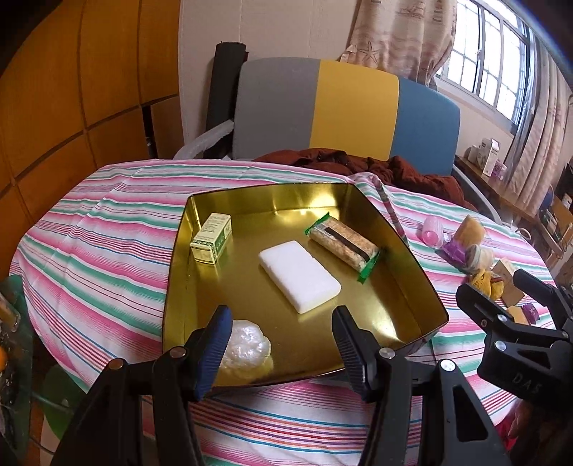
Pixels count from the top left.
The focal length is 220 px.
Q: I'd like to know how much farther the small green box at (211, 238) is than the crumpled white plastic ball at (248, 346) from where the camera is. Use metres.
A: 0.106
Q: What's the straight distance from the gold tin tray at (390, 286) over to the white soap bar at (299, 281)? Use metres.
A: 0.130
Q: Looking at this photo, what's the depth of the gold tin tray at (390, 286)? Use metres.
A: 0.266
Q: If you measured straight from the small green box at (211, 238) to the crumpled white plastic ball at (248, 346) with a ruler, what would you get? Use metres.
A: 0.154
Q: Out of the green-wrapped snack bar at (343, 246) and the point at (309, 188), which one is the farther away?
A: point at (309, 188)
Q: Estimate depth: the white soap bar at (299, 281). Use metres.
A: 0.239
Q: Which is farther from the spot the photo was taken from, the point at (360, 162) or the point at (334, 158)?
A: point at (360, 162)
